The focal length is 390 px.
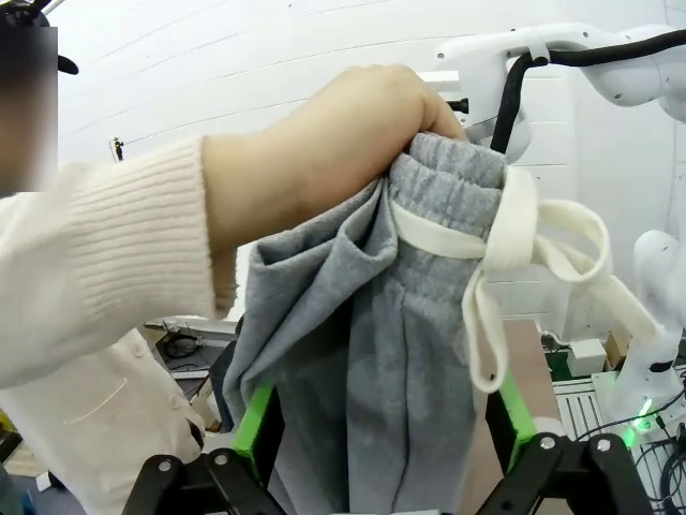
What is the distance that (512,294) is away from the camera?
176.0 centimetres

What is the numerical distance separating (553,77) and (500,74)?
4.126ft

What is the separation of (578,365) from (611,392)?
2.762ft

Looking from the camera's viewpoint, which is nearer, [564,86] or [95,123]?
[564,86]

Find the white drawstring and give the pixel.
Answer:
(505,248)

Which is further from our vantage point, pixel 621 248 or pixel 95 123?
pixel 95 123

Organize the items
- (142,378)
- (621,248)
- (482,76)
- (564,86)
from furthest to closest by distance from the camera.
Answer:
(621,248) → (564,86) → (142,378) → (482,76)

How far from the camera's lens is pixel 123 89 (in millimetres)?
1759

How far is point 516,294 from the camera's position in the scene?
69.05 inches

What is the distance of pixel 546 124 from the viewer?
140.9 cm

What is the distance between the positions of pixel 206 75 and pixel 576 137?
5.669ft

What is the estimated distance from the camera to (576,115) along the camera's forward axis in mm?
1347

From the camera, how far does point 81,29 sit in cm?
161.8

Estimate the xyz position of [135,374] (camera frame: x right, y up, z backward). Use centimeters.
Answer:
(-32.5, -17.8, -53.7)

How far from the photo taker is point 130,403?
51.5 centimetres

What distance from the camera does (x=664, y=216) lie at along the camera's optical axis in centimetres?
139.4

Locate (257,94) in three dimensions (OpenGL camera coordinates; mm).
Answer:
(-388, 779, -1661)

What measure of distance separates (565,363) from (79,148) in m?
2.93
